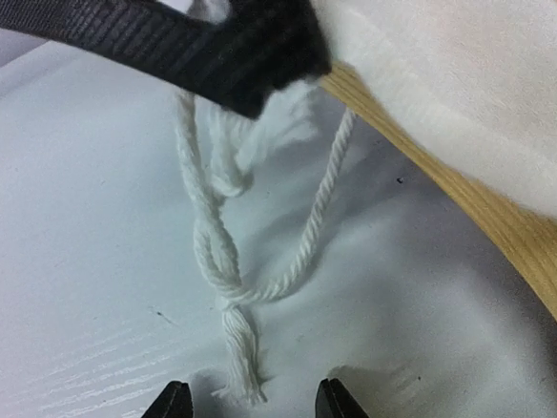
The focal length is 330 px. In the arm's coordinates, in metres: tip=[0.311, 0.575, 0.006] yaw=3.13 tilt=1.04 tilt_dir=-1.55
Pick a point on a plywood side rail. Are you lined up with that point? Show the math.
Plywood side rail: pixel (455, 191)
Going straight down, the gripper lands at: (255, 398)
Offset right in the image: about 0.056 m
Offset up in the image: about 0.041 m
Image right, in the arm's axes = (cos(yaw), sin(yaw)) = (cos(3.13), sin(3.13)) = (-1.000, 0.012)
Image up, in the arm's axes = (-sin(yaw), cos(yaw)) = (-0.012, -1.000)
Move = offset right * image right + offset up * image up = 0.056 * (-1.000, 0.012) + 0.041 * (-0.012, -1.000) = (-0.056, -0.040) m
Goal = tip + move = (0.311, 0.575) + (-0.056, -0.040) = (0.255, 0.535) m
Length of the move = sqrt((-0.056)^2 + (-0.040)^2) = 0.069 m
Lined up (within 0.02 m)? 0.069 >= 0.02, so no
